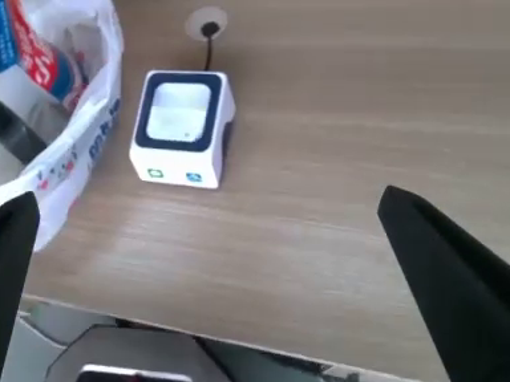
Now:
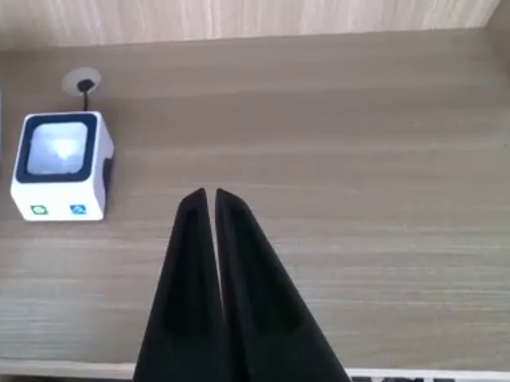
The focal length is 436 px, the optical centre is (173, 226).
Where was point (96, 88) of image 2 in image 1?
[221, 32]
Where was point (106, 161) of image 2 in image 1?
[226, 125]
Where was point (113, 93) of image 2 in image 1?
[239, 39]
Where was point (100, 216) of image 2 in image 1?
[215, 185]
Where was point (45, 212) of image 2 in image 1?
[161, 176]
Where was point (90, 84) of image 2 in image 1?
[216, 27]
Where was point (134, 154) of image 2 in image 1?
[256, 117]
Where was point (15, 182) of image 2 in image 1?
[134, 145]
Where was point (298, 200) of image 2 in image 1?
[438, 190]
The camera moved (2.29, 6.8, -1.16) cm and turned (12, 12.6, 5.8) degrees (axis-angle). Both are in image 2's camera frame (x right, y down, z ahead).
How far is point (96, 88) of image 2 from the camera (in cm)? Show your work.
In image 1: (221, 32)
Lens distortion: small
With the camera's turn undone = (221, 32) rotated by (-12, -12.6, -5.8) degrees = (110, 134)
Shift in y = 134 - 88 = 46 px
Pixels from centre = 134 - 226 = -92 px
Depth = (focal length * move down - pixels from centre * move ahead) / shift = (436 * 6.8 - (-92) * (-1.16)) / 46 = (2964.8 - 106.72) / 46 = 2858.08 / 46 = 62.1 cm
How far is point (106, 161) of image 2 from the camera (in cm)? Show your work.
In image 1: (226, 125)
Lens distortion: small
With the camera's turn undone = (226, 125) rotated by (-12, -12.6, -5.8) degrees = (124, 218)
Shift in y = 218 - 161 = 57 px
Pixels from centre = 218 - 226 = -8 px
Depth = (focal length * move down - pixels from centre * move ahead) / shift = (436 * 6.8 - (-8) * (-1.16)) / 57 = (2964.8 - 9.28) / 57 = 2955.52 / 57 = 51.9 cm
